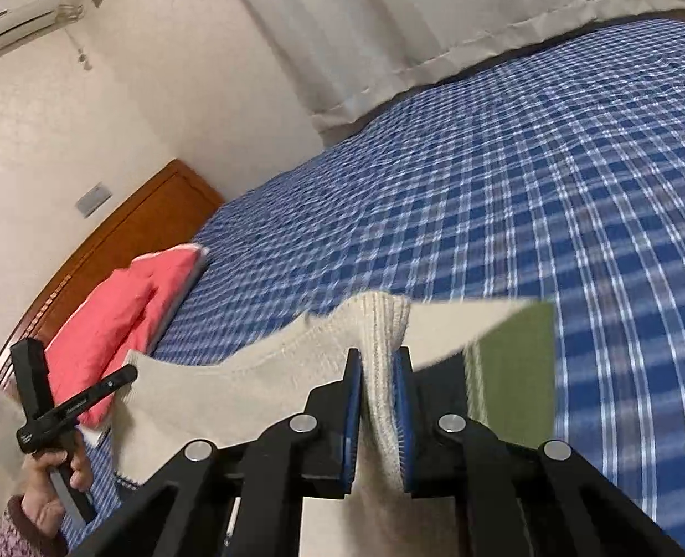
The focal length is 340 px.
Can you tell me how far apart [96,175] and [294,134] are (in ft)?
2.935

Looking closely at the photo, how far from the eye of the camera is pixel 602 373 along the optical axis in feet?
0.530

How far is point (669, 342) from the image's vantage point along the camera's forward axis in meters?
0.138

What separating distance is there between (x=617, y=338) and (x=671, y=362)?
0.143ft

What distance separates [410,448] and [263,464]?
0.033 metres

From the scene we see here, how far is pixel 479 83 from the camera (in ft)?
2.354

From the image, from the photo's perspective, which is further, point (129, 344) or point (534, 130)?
point (129, 344)

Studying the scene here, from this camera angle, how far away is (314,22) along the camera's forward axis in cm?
82.2

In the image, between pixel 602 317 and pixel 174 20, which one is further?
pixel 174 20

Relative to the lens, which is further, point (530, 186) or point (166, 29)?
point (166, 29)

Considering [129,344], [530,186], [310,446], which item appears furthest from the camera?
[129,344]

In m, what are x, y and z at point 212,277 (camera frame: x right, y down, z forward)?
(-0.344, -0.001, 0.873)

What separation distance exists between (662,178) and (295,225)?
65.9cm

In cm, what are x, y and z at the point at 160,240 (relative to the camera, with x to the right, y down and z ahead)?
(-76.6, -15.4, 129.9)

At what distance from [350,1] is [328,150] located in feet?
1.736

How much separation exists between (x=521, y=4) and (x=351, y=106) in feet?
1.980

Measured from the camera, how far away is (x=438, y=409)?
0.084 metres

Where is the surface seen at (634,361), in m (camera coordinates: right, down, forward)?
(0.174, 0.052, 0.150)

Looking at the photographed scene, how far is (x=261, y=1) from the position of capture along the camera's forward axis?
0.795 meters

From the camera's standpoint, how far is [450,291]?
12.07 inches

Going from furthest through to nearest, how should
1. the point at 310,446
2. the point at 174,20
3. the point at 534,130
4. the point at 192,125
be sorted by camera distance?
the point at 192,125
the point at 174,20
the point at 534,130
the point at 310,446

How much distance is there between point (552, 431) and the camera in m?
0.158

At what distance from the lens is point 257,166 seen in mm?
1380
